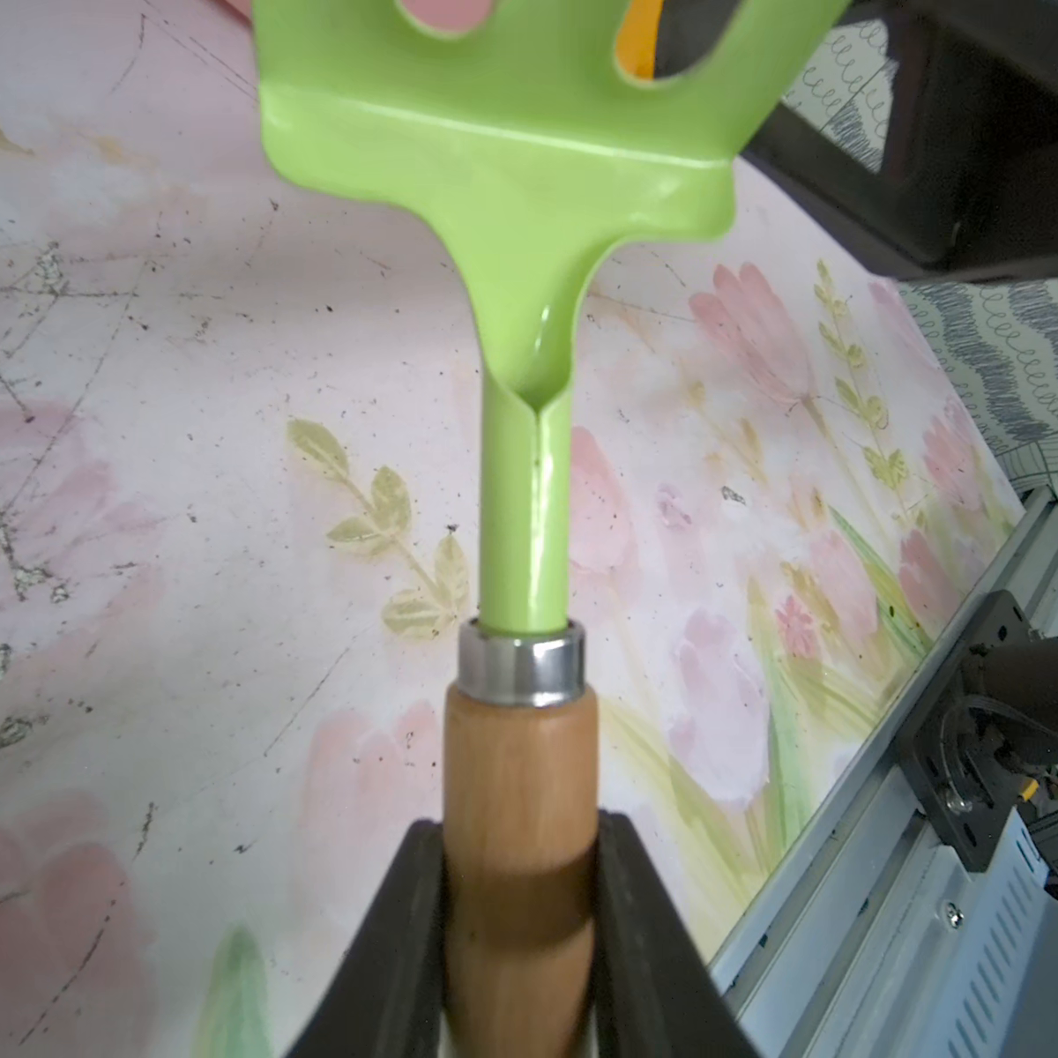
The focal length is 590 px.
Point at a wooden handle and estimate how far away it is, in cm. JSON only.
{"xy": [519, 828], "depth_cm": 6.7}
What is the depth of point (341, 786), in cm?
17.6
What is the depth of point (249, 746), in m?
0.167
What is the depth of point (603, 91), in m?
0.069
